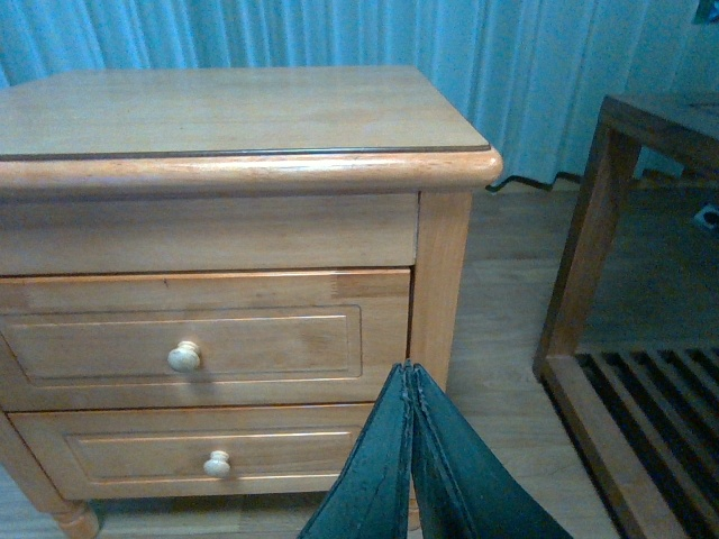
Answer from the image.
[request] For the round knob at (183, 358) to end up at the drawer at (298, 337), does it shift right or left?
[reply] right
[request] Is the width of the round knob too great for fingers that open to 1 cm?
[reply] Yes
